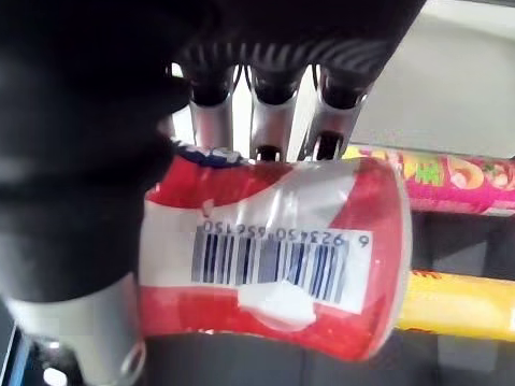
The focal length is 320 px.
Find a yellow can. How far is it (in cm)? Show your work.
Pixel: (473, 305)
Edge pixels: (473, 338), (480, 278)
Span in pixels = √((480 − 473)² + (338 − 278)²) = 60 px
Actual span ≈ 5.2 cm
Depth = focal length × actual span ÷ span in pixels = 320 × 5.2 ÷ 60 = 27.7 cm
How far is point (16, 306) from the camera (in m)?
0.067
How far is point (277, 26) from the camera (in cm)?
7.5
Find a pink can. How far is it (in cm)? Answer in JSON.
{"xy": [457, 183], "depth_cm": 30.3}
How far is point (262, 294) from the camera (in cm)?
9.4
